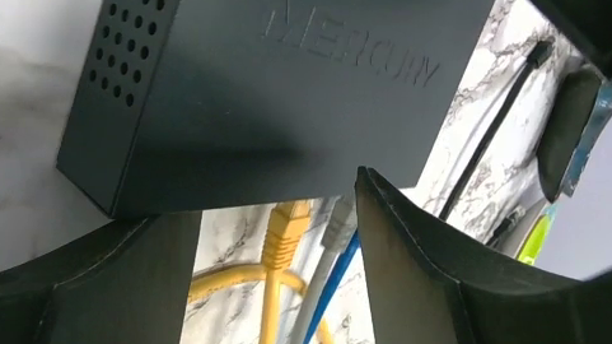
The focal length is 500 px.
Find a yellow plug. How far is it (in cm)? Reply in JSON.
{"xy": [288, 222], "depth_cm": 17.9}
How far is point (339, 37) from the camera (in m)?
0.136
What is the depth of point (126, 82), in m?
0.101
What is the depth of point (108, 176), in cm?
10.3
